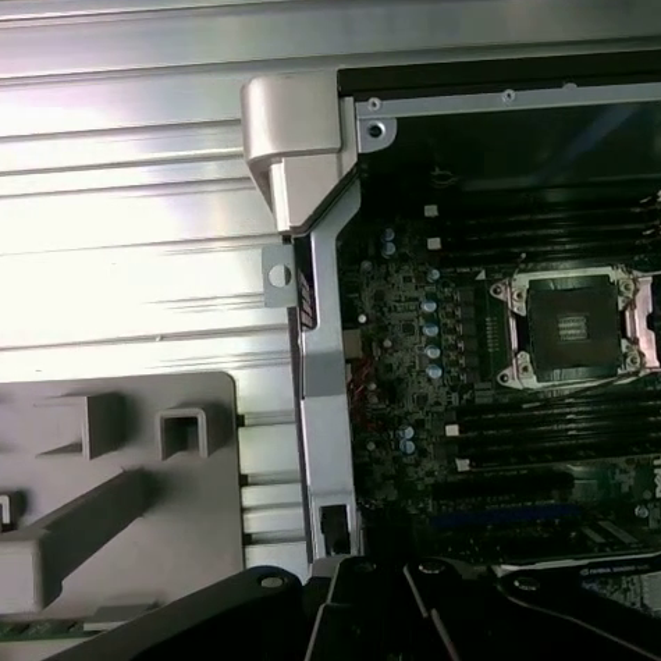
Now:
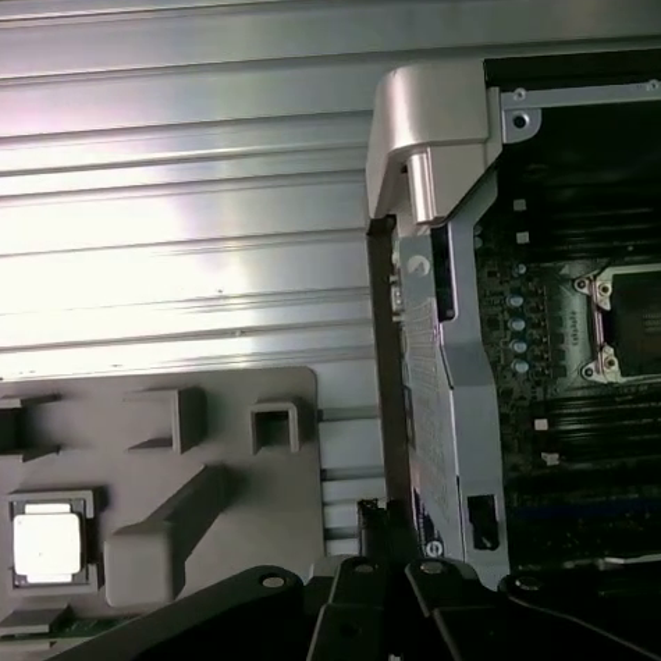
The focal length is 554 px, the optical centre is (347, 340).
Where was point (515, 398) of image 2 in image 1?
[430, 404]
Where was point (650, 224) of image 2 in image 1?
[566, 230]
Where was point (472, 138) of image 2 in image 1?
[325, 148]
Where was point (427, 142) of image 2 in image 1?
[280, 152]
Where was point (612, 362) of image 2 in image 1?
[527, 368]
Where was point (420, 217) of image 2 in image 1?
[280, 227]
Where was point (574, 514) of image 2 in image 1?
[486, 520]
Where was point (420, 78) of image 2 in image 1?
[273, 89]
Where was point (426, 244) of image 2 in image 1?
[289, 253]
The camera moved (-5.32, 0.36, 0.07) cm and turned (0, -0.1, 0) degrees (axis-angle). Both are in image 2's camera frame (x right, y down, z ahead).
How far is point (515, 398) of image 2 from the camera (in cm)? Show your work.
In image 1: (430, 404)
Lens distortion: small
Without the rotation = (430, 404) rotated by (0, 0.1, 0) degrees = (431, 404)
Disparity in x = 431 - 515 = -84 px
Pixels from centre = 431 - 347 = 84 px
Depth = (focal length · move right - pixels from centre · move ahead) / disparity = (554 · (-5.32) - 84 · 0.07) / (-84) = (-2947.28 - 5.88) / (-84) = -2953.16 / (-84) = 35.2 cm
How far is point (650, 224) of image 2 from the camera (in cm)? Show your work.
In image 1: (566, 230)
Lens distortion: small
Without the rotation = (566, 230) rotated by (0, 0.1, 0) degrees = (567, 230)
Disparity in x = 567 - 650 = -83 px
Pixels from centre = 567 - 347 = 220 px
Depth = (focal length · move right - pixels from centre · move ahead) / disparity = (554 · (-5.32) - 220 · 0.07) / (-83) = (-2947.28 - 15.4) / (-83) = -2962.68 / (-83) = 35.7 cm
